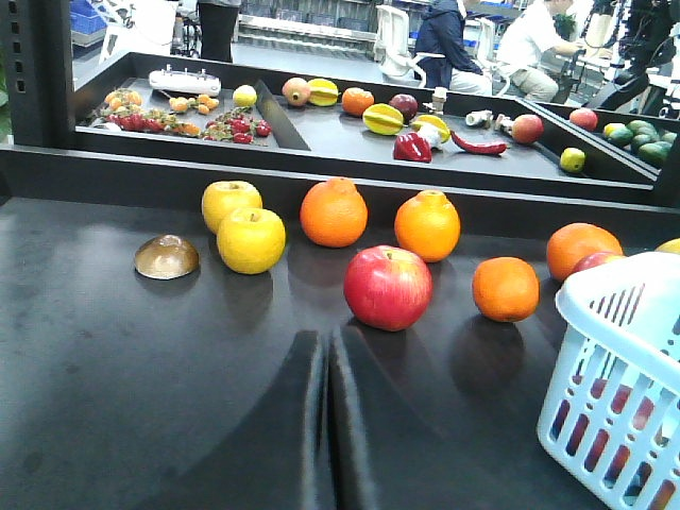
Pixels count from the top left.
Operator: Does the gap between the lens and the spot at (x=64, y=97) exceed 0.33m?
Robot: Yes
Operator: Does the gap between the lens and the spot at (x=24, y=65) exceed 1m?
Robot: No
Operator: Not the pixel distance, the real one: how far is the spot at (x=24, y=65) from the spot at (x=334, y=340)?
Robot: I get 0.756m.
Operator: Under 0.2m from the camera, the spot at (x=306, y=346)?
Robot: Yes
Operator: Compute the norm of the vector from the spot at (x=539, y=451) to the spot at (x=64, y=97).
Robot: Close to 0.744m.
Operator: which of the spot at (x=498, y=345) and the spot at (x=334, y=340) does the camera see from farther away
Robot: the spot at (x=498, y=345)
